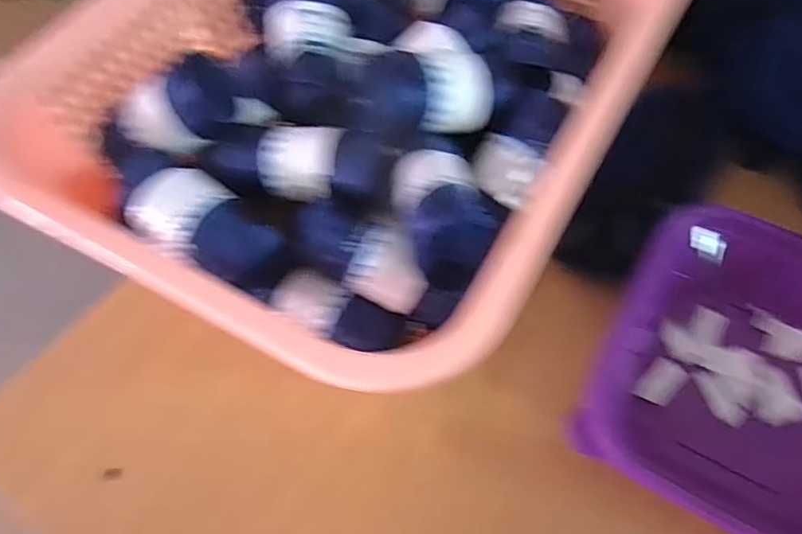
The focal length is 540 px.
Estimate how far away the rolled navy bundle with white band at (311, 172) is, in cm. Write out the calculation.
Edge pixels: (201, 153), (392, 172)
Actual size ≈ 10.8 cm
Apparent size = √((392 − 201)² + (172 − 153)²) = 192 px
Depth = focal length × actual size / apparent size = 540 × 10.8 / 192 = 30.4 cm
